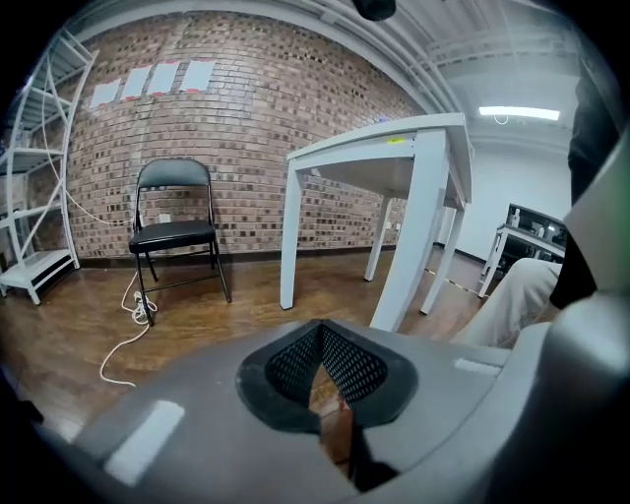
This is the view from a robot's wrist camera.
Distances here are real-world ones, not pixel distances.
distance from the spot at pixel 420,245 to the spot at pixel 320,229: 1.27 m
range to the spot at pixel 275,235: 1.28 m
the spot at pixel 320,229 camera range: 1.47 m
